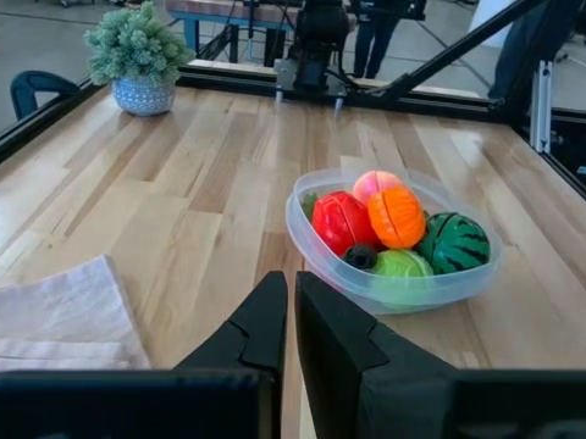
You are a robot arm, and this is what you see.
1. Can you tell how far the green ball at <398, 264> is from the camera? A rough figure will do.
From the lens, the green ball at <398, 264> is about 12 inches away.
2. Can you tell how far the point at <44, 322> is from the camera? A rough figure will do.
From the lens, the point at <44, 322> is about 11 inches away.
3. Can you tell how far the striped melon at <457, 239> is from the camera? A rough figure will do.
From the lens, the striped melon at <457, 239> is about 13 inches away.
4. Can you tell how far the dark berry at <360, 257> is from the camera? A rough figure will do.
From the lens, the dark berry at <360, 257> is about 13 inches away.
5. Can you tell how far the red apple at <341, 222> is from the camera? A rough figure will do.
From the lens, the red apple at <341, 222> is about 14 inches away.
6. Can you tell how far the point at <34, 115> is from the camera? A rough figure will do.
From the lens, the point at <34, 115> is about 21 inches away.
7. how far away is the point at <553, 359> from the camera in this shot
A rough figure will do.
Seen from the camera, the point at <553, 359> lies at a depth of 12 inches.
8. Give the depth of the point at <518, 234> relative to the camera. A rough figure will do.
The point at <518, 234> has a depth from the camera of 18 inches.
